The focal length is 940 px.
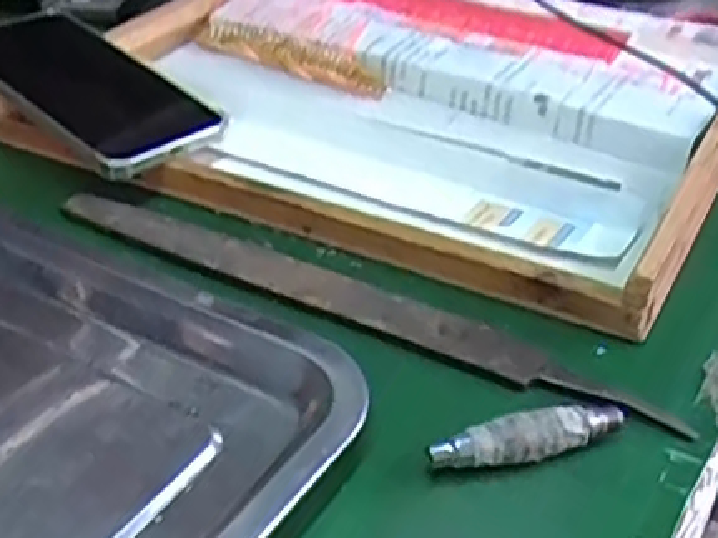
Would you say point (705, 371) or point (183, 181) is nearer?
point (705, 371)

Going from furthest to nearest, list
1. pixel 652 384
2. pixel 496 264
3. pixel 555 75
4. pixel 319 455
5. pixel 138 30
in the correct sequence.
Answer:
pixel 138 30
pixel 555 75
pixel 496 264
pixel 652 384
pixel 319 455

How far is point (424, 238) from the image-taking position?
42.1cm

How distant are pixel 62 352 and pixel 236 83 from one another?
266mm

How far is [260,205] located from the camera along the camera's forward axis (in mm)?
461

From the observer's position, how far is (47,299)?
40.4 cm

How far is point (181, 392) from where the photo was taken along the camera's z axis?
358 millimetres

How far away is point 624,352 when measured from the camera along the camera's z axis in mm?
386

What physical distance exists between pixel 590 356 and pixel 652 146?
17.3cm

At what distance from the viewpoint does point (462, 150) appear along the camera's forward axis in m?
0.484

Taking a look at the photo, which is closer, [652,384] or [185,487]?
[185,487]

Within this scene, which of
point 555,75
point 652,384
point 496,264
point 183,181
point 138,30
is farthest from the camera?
point 138,30

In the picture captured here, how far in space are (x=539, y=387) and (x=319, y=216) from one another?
0.141 m

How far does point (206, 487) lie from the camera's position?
1.053 feet

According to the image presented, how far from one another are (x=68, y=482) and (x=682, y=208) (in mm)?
278

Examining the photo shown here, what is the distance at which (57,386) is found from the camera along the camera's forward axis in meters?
0.361

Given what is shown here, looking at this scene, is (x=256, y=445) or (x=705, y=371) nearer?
(x=256, y=445)

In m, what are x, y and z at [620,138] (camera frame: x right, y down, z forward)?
(0.145, -0.072, 0.523)

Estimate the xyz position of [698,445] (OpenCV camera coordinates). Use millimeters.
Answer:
(122, 63, 339)

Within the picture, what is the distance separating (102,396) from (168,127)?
0.253m

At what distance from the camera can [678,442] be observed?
33.9 centimetres

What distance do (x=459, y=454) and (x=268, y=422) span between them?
7.1 centimetres

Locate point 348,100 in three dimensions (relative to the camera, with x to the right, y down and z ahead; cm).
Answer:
(-0.7, -10.4, 57.7)
